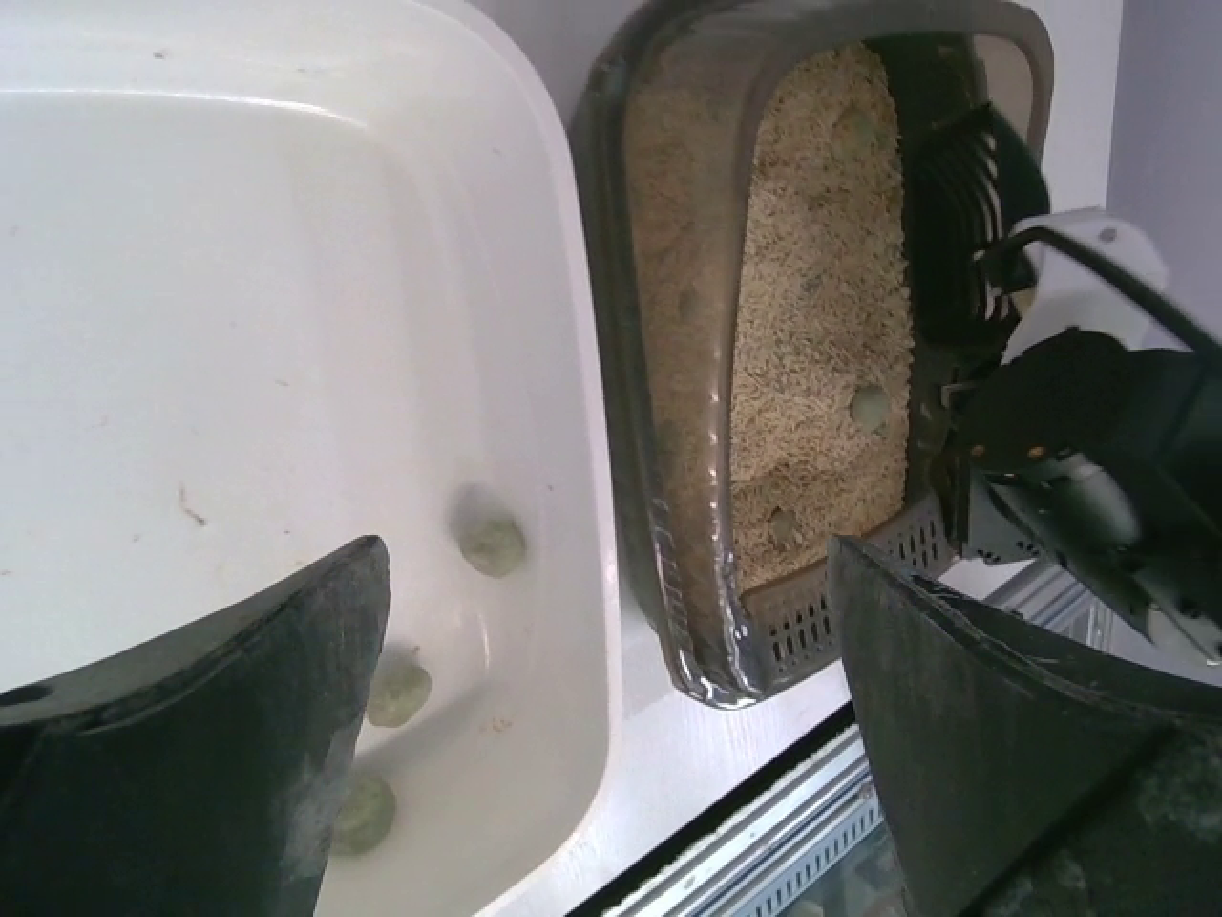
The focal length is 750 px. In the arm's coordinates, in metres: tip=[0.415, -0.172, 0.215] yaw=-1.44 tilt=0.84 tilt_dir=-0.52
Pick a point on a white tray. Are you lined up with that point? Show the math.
White tray: pixel (294, 314)
Where the gripper would land if lowered vertically: (343, 410)
Gap right in the picture ≈ -0.016 m
Gap up in the picture ≈ 0.040 m
Picture right, in the arm's axes = (cos(yaw), sin(yaw)) = (cos(-1.44), sin(-1.44)) = (0.130, -0.991)
Picture up, in the arm's axes = (-sin(yaw), cos(yaw)) = (0.991, 0.130)
Move = gap right × picture right + gap up × picture up = -0.016 × (0.130, -0.991) + 0.040 × (0.991, 0.130) = (0.038, 0.021) m
Goal = tip + move = (0.415, -0.172) + (0.038, 0.021) = (0.453, -0.151) m
Distance to move = √(0.038² + 0.021²) = 0.043 m
Lined up (within 0.02 m)? 0.043 ≥ 0.02, so no
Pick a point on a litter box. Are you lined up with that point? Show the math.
Litter box: pixel (961, 58)
Where the gripper would land if lowered vertically: (343, 410)
Gap right in the picture ≈ 0.301 m
Gap up in the picture ≈ 0.160 m
Picture right, in the arm's axes = (cos(yaw), sin(yaw)) = (cos(-1.44), sin(-1.44)) = (0.130, -0.991)
Picture up, in the arm's axes = (-sin(yaw), cos(yaw)) = (0.991, 0.130)
Move = gap right × picture right + gap up × picture up = 0.301 × (0.130, -0.991) + 0.160 × (0.991, 0.130) = (0.198, -0.277) m
Goal = tip + move = (0.415, -0.172) + (0.198, -0.277) = (0.613, -0.449) m
Distance to move = √(0.198² + (-0.277)²) = 0.340 m
Lined up (within 0.02 m)? 0.340 ≥ 0.02, so no
